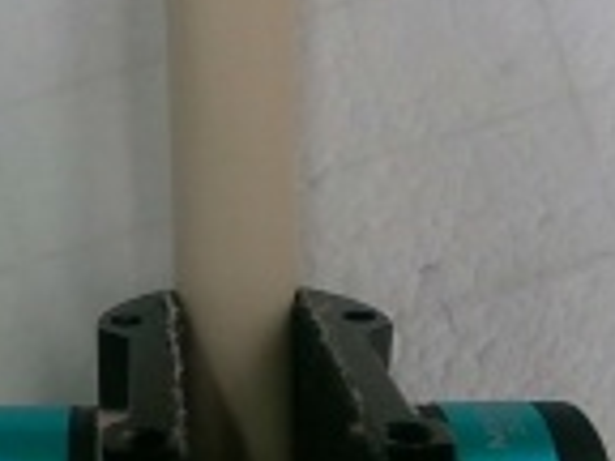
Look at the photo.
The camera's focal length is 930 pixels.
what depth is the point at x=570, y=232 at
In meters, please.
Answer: 0.12 meters
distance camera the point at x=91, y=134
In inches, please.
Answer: 4 inches
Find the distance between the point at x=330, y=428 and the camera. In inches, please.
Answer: 3 inches
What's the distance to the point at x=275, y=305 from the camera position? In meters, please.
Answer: 0.10 meters
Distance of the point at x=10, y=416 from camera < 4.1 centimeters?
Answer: no
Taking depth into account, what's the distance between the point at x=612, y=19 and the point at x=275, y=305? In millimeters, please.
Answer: 59 millimeters
